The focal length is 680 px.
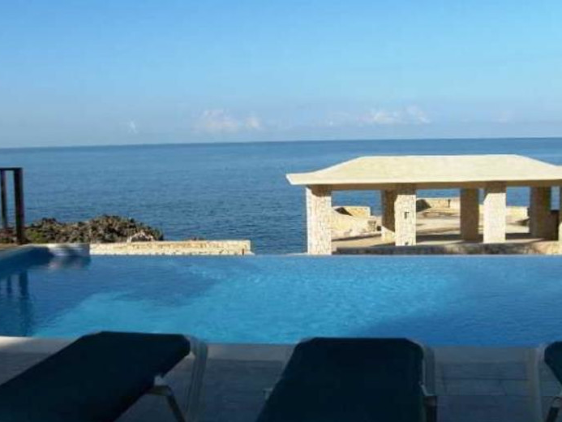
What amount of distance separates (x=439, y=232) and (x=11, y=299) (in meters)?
18.8

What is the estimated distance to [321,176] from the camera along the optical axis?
18937 mm

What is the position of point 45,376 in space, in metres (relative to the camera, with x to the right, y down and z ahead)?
(-0.99, 0.70, 2.88)

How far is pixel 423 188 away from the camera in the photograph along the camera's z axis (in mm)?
20888

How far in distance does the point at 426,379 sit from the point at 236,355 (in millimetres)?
1585

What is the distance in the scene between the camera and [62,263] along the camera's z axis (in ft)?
31.3

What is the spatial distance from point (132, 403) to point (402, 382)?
3.59 feet

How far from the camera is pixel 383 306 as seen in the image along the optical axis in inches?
280

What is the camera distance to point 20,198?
10.0 m

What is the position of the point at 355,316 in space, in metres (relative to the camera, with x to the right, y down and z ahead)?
(0.73, 1.03, 6.73)

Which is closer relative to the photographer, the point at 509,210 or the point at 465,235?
the point at 465,235

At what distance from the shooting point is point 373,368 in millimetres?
2929

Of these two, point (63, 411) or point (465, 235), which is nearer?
point (63, 411)

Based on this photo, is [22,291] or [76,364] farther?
[22,291]

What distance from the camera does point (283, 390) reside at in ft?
8.82

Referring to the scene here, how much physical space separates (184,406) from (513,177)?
17.2m

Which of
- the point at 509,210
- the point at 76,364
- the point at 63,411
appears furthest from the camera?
the point at 509,210

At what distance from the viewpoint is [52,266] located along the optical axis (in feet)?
30.5

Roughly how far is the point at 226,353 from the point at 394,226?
17.5m

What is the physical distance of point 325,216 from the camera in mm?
18874

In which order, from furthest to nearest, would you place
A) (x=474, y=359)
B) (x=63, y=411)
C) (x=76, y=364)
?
(x=474, y=359)
(x=76, y=364)
(x=63, y=411)

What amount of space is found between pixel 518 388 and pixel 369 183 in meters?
15.0

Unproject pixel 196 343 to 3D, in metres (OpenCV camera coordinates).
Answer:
(-0.43, 0.67, 3.47)
